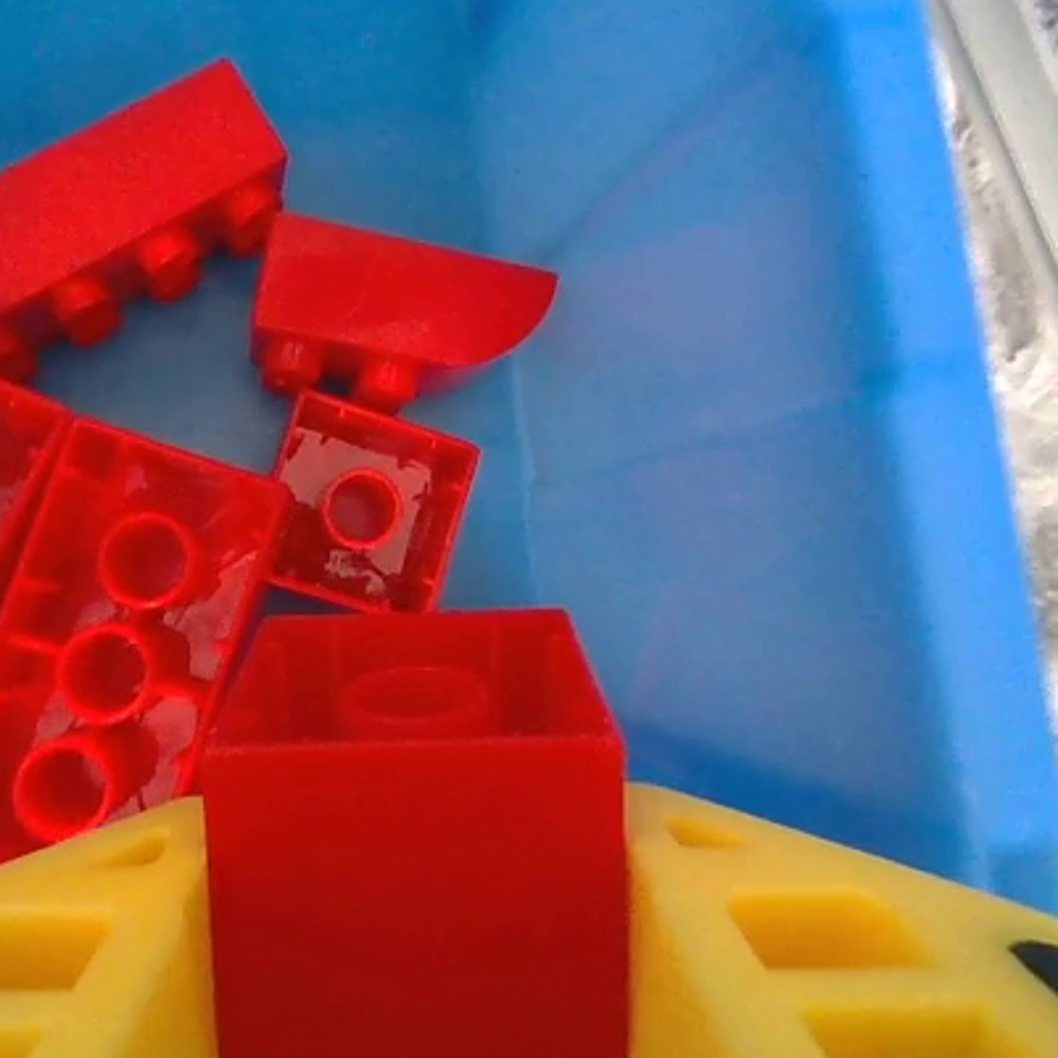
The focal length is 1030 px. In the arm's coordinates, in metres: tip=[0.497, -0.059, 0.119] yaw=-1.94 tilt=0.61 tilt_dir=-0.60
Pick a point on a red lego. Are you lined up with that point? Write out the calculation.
Red lego: pixel (30, 257)
Going straight down, the gripper lands at: (419, 839)
Gap right in the picture: about -0.048 m
Gap up in the picture: about 0.074 m
Picture right, in the arm's axes = (cos(yaw), sin(yaw)) = (cos(-1.94), sin(-1.94)) = (-0.361, -0.933)
Picture up, in the arm's axes = (-sin(yaw), cos(yaw)) = (0.933, -0.361)
Move = gap right * picture right + gap up * picture up = -0.048 * (-0.361, -0.933) + 0.074 * (0.933, -0.361) = (0.086, 0.018) m
Goal = tip + move = (0.497, -0.059) + (0.086, 0.018) = (0.583, -0.041) m
Length of the move = sqrt(0.086^2 + 0.018^2) = 0.088 m
Lined up (within 0.02 m)? 0.088 >= 0.02, so no
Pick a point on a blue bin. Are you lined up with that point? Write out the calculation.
Blue bin: pixel (610, 51)
Going straight down, the gripper lands at: (419, 839)
Gap right in the picture: about 0.034 m
Gap up in the picture: about 0.097 m
Picture right, in the arm's axes = (cos(yaw), sin(yaw)) = (cos(-1.94), sin(-1.94)) = (-0.361, -0.933)
Picture up, in the arm's axes = (-sin(yaw), cos(yaw)) = (0.933, -0.361)
Move = gap right * picture right + gap up * picture up = 0.034 * (-0.361, -0.933) + 0.097 * (0.933, -0.361) = (0.078, -0.067) m
Goal = tip + move = (0.497, -0.059) + (0.078, -0.067) = (0.575, -0.126) m
Length of the move = sqrt(0.078^2 + (-0.067)^2) = 0.103 m
Lined up (within 0.02 m)? 0.103 >= 0.02, so no
